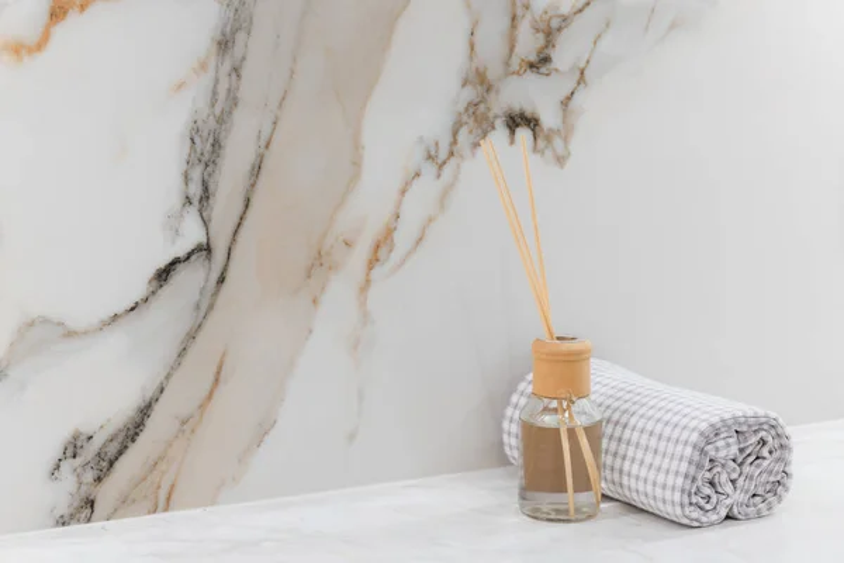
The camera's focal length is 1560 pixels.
Is the wooden bottle cap's width under 2 cm? (Y/N)
Answer: N
how long the rolled towel at (680, 449) is? Give it in centimetres. Just the number.
Answer: 18.5
Along whichever side is longest, how long is the reed stick at (543, 310)? Give it in centimetres. Just the number.
Answer: 25.7
What's the as-the-crow-flies distance from the rolled towel at (680, 449) to the wooden bottle cap at (561, 368)? Give it in centimetres. Just the number.
Answer: 9.0
Determine the length of the reed diffuser. Give it in centimetres. Just the number.
Answer: 24.7
